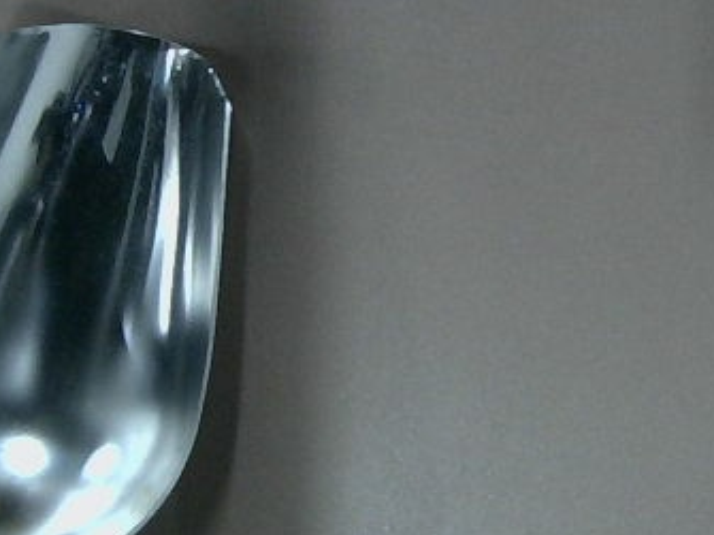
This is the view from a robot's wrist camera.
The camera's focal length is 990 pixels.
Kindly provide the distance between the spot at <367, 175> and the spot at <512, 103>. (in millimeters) 46 millimeters
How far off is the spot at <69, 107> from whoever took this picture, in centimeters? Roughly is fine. 26 centimeters
